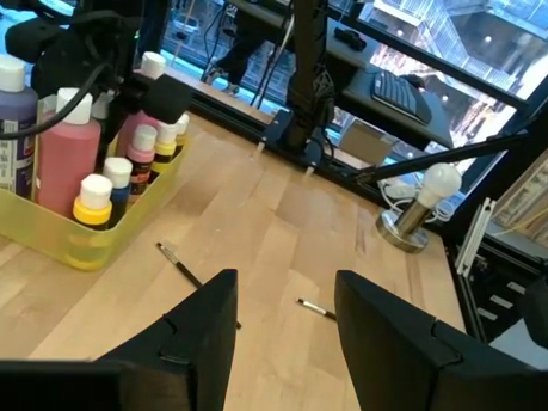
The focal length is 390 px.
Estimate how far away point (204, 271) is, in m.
0.46
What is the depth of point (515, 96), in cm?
318.5
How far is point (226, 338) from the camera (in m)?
0.09
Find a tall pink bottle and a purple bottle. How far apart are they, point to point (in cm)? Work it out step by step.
Tall pink bottle: at (69, 142), depth ≈ 33.6 cm
Purple bottle: at (5, 99), depth ≈ 33.0 cm
Offset across the image ≈ 6.5 cm
Depth offset = 33.6 − 33.0 = 0.6 cm
Distance = √(offset across the image² + depth offset²) = √(6.5² + 0.6²) = 6.5 cm
